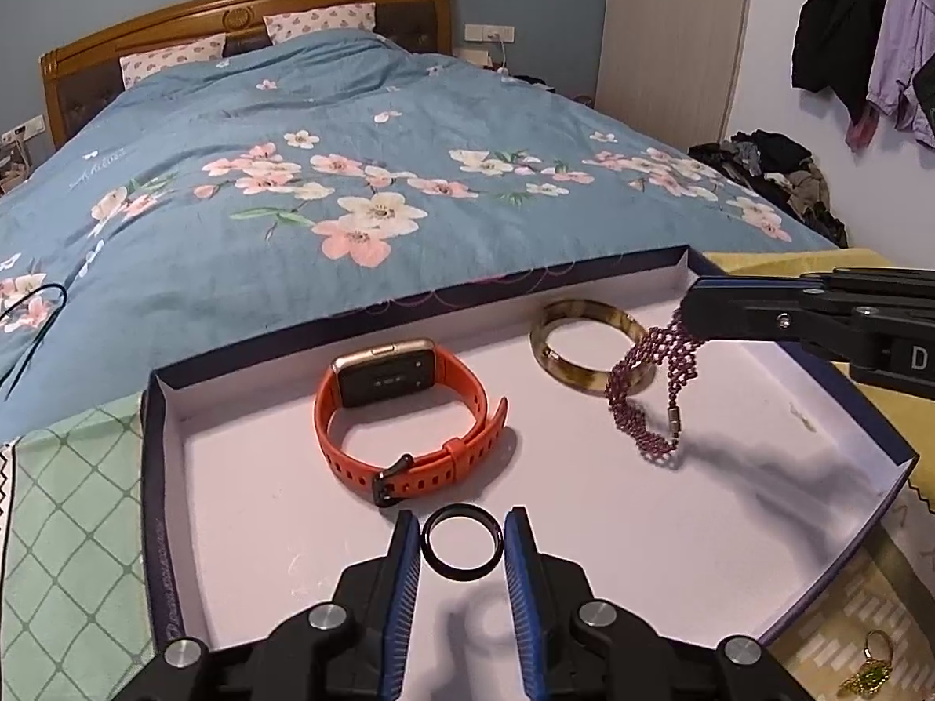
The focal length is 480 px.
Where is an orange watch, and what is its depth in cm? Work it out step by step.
Location: (386, 372)
Edges: (333, 362), (465, 475)
Size in the image = √((465 − 333)² + (475 − 362)²) = 174 px
Real size ≈ 6.7 cm
Distance from the camera = focal length × real size / size in the image = 480 × 6.7 / 174 = 18.5 cm
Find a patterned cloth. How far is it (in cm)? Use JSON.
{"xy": [68, 587], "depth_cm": 13.1}
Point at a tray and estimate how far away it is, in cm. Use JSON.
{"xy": [722, 541], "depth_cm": 16.1}
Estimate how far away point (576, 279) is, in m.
0.24
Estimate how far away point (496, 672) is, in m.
0.13
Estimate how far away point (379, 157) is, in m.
0.69
